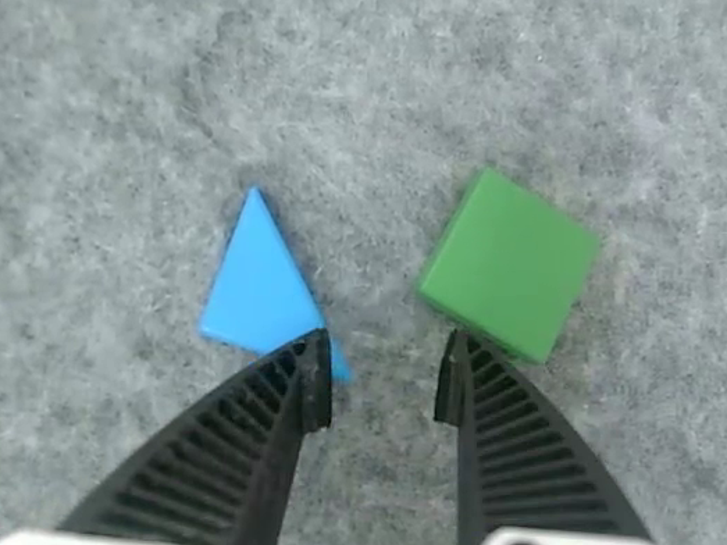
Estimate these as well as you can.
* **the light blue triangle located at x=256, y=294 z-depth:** 5.4 in
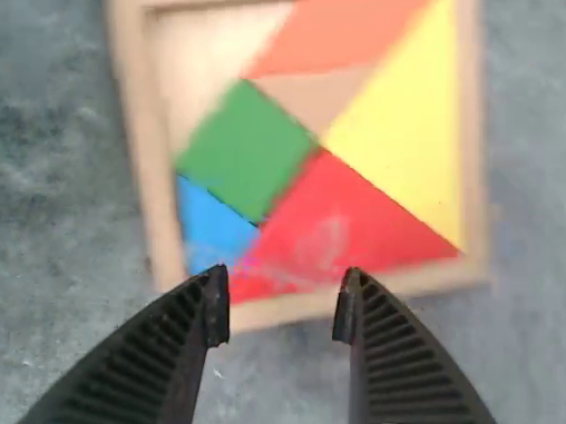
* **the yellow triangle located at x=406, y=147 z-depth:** 7.4 in
